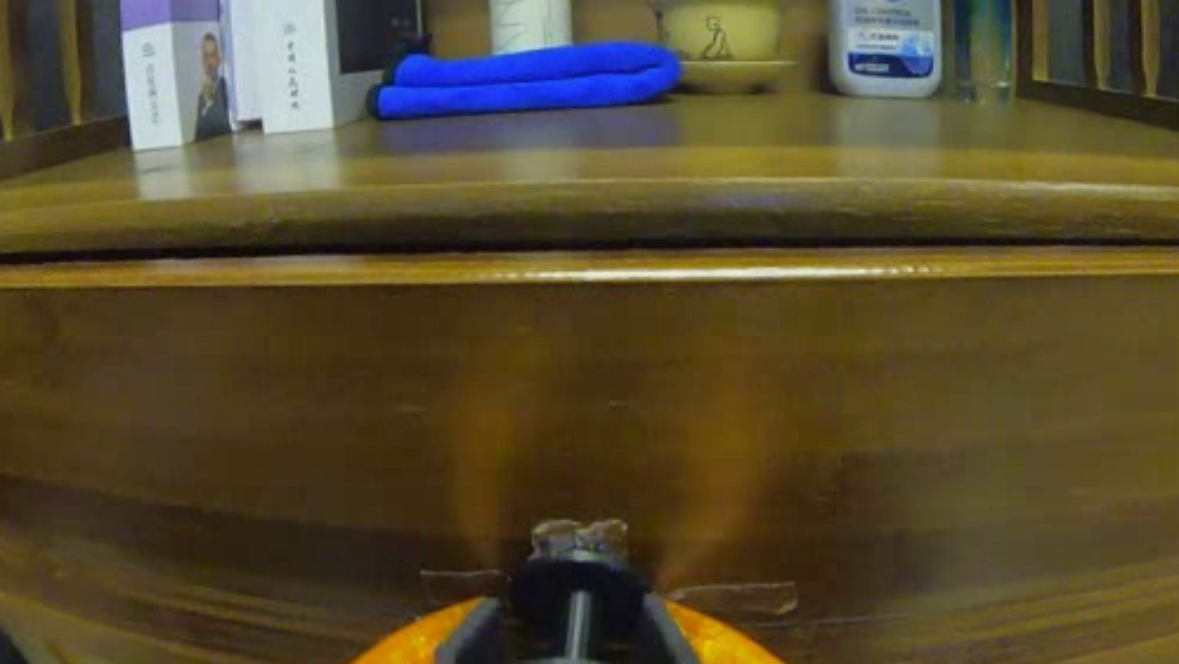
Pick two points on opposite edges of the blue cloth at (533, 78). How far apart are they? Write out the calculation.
Real size ≈ 13.7 cm
Opposite edges: (377, 89), (679, 69)
Apparent size = √((679 - 377)² + (89 - 69)²) = 303 px
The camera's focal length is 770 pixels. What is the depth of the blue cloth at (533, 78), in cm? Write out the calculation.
Depth = focal length × real size / apparent size = 770 × 13.7 / 303 = 34.8 cm
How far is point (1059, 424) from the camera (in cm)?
13.1
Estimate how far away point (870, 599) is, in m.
0.149
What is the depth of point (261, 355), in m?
0.146
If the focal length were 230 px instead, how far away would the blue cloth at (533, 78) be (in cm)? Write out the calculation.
Depth = focal length × real size / apparent size = 230 × 13.7 / 303 = 10.4 cm
